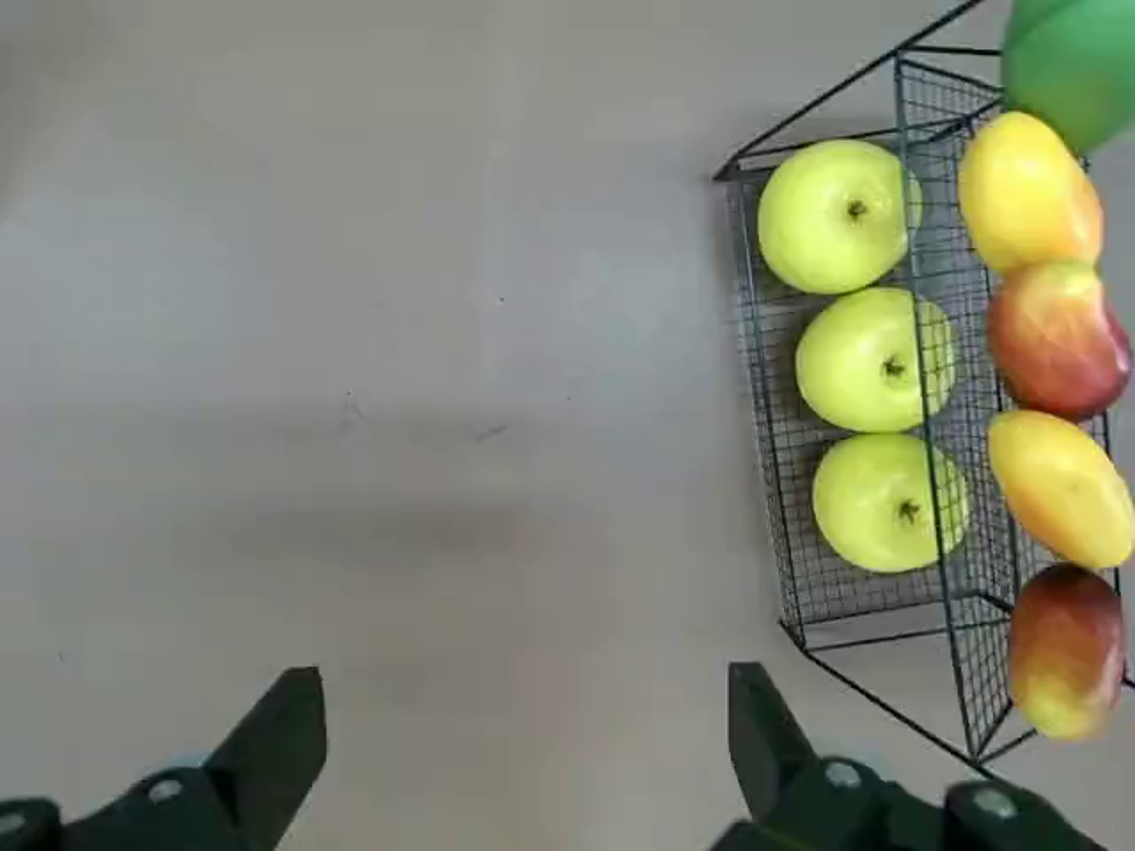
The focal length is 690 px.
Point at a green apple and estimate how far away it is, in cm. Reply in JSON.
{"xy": [834, 208], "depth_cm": 46.6}
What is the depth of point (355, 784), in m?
0.627
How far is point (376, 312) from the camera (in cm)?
58.2
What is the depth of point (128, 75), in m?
0.561
